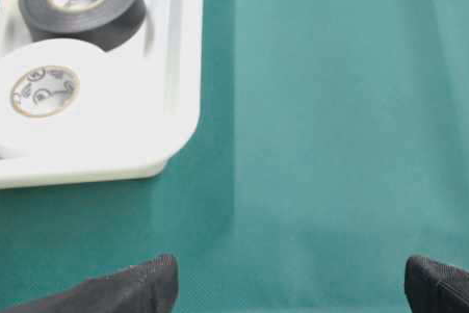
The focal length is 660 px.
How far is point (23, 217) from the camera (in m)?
0.326
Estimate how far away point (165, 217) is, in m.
0.321
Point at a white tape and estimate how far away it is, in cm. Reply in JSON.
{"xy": [45, 102], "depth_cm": 35.0}
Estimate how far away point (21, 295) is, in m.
0.304
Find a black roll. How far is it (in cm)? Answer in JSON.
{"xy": [103, 22], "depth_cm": 36.8}
